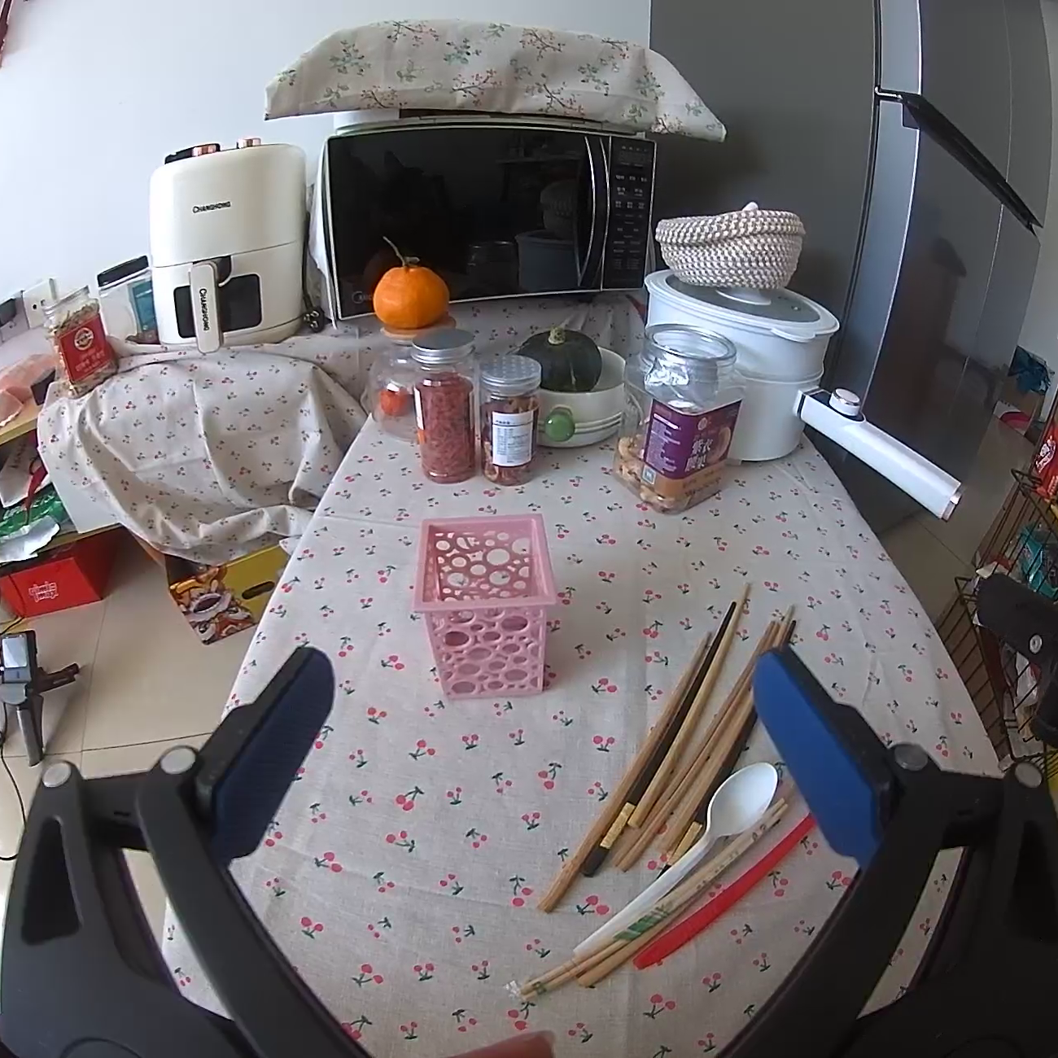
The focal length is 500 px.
How wide is the empty pink holder @ (487, 607) from the gripper's point of view? [metres]

0.074 metres.

What's the depth of the empty pink holder @ (487, 607) in this frame? [metres]

0.256 metres.

